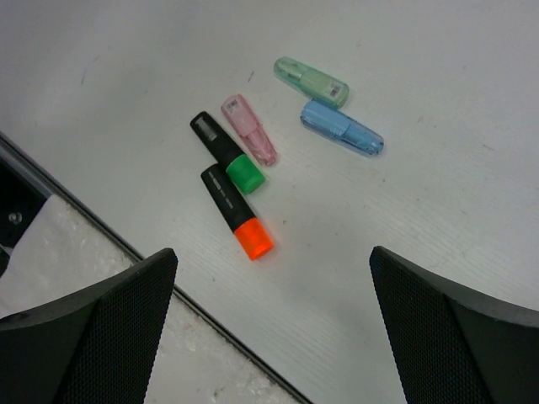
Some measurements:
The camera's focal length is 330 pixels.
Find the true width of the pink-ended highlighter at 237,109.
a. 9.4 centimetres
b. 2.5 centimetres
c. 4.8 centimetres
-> b.
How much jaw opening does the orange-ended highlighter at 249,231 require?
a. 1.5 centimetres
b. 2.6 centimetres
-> b.
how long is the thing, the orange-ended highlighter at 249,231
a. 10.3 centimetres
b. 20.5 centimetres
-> a.
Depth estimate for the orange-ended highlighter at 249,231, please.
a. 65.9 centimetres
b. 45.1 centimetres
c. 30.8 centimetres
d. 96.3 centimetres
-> c.
